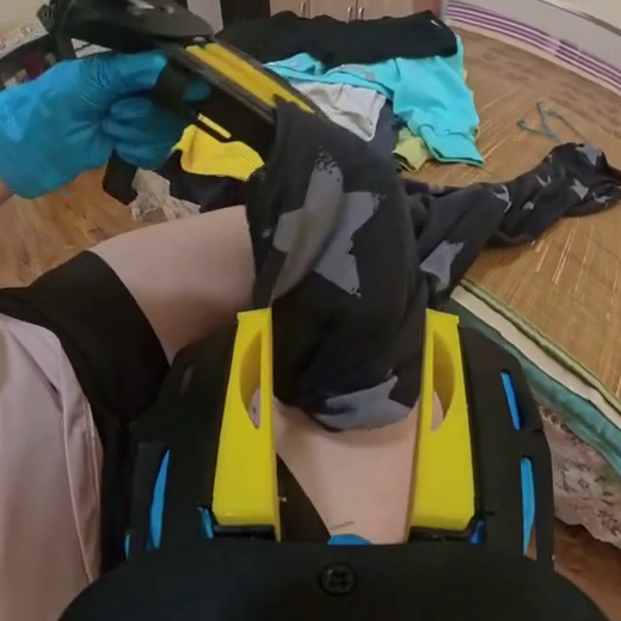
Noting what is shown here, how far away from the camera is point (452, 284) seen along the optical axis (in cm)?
30.9

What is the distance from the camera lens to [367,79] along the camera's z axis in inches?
20.57

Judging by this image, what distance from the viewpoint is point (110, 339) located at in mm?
254

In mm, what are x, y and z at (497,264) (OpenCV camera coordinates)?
(224, -56, 364)

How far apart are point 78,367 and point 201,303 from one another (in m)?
0.139

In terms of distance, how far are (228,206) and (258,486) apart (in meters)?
0.474

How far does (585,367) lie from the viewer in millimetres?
284

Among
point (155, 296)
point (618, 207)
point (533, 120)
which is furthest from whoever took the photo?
point (533, 120)

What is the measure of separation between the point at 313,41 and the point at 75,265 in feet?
2.150

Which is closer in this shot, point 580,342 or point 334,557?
point 334,557

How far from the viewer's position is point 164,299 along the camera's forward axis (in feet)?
1.002

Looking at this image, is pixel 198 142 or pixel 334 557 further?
pixel 198 142

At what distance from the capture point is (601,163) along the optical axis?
46.8 centimetres

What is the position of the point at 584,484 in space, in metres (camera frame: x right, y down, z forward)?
(0.362, 0.233, 0.317)

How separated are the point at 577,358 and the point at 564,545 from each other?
2.157 ft

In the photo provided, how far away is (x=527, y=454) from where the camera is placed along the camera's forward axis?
63 millimetres

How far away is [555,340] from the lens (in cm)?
30.6

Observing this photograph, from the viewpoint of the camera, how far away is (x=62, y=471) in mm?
145

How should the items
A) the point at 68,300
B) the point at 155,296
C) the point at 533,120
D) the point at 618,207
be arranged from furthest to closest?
the point at 533,120, the point at 618,207, the point at 155,296, the point at 68,300

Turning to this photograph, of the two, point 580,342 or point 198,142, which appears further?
point 198,142

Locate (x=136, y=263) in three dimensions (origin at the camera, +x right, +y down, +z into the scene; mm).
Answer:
(-173, -47, 311)

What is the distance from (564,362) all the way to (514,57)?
5.111ft

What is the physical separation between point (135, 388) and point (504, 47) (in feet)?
6.481
